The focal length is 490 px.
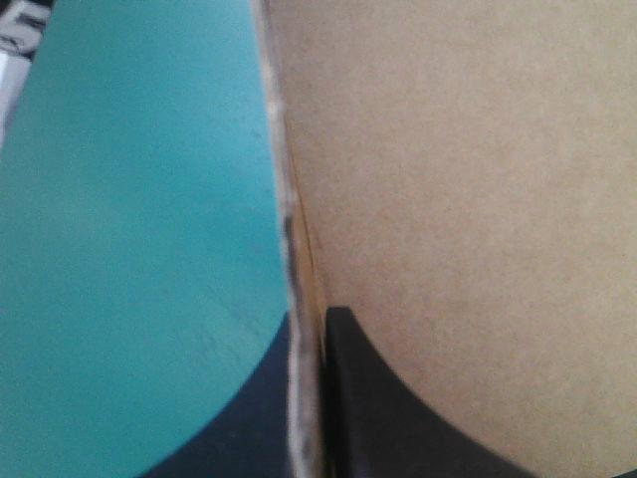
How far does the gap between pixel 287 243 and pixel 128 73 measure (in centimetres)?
19.4

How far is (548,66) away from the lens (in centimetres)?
23.0

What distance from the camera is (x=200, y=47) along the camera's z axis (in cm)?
34.8

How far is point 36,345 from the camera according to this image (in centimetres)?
40.8

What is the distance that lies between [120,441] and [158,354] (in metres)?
0.07

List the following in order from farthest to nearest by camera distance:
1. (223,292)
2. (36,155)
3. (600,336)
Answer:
(36,155) > (223,292) > (600,336)

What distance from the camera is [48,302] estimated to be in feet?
1.33

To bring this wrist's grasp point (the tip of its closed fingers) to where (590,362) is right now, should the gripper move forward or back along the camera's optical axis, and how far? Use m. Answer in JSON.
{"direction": "forward", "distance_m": 0.096}

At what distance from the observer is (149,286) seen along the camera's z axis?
1.155 ft

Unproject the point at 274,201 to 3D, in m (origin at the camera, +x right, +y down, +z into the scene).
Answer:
(-0.026, -0.008, 0.308)

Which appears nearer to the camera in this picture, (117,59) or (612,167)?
(612,167)

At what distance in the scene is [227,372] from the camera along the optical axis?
313 millimetres

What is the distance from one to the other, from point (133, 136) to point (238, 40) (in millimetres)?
111

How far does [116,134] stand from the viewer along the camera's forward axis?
14.99 inches

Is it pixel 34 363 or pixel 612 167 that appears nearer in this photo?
pixel 612 167

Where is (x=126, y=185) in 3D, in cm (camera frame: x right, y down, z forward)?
(-14.1, -2.2, 37.2)

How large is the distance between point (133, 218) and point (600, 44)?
0.31 m

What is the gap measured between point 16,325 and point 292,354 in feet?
1.37

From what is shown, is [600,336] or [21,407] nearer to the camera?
[600,336]

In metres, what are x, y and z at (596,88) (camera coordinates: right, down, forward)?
(0.126, -0.057, 0.222)

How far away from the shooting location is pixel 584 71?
0.736ft

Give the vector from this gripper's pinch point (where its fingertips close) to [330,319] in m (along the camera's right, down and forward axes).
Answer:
(0.002, -0.009, -0.012)

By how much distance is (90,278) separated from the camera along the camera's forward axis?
0.38 metres

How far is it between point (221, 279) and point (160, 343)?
0.07 meters

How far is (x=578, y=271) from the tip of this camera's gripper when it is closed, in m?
0.15

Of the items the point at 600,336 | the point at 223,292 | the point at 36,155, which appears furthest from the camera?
the point at 36,155

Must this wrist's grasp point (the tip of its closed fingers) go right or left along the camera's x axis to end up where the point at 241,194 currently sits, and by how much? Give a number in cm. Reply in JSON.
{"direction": "left", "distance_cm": 5.0}
